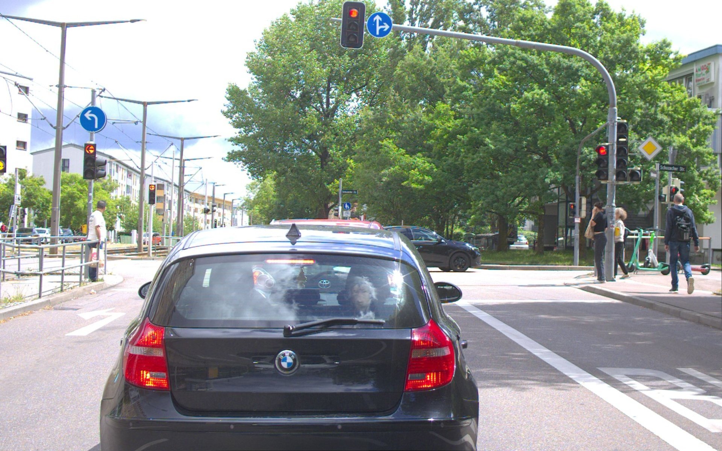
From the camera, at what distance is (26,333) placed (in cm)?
1604

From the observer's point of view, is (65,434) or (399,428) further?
(65,434)

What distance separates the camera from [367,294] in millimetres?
6741

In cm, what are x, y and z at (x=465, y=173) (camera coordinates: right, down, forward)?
(538, -238, 6476)

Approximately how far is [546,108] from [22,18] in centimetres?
2254

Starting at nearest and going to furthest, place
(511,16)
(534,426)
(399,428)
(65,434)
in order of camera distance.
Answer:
(399,428)
(65,434)
(534,426)
(511,16)

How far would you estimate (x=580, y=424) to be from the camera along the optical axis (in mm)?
9451

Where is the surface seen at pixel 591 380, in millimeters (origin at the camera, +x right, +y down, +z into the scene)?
(2180, 1485, 12065)

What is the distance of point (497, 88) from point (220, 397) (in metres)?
55.7

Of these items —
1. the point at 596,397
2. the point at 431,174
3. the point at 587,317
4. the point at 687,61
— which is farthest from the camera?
the point at 431,174

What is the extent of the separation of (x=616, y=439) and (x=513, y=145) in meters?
47.5

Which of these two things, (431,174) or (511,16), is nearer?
(431,174)

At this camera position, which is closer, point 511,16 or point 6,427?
point 6,427

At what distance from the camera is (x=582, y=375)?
1240cm

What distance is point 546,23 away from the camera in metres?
59.1

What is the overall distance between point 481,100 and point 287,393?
66.7 metres

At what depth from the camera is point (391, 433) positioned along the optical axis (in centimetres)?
530

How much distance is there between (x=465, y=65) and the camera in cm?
7331

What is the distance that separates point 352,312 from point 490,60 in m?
55.7

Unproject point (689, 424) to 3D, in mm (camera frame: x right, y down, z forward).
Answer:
(2419, 1478, 9410)

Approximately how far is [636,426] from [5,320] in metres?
10.4

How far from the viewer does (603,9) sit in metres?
59.7

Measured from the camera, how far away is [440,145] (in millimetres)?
68108
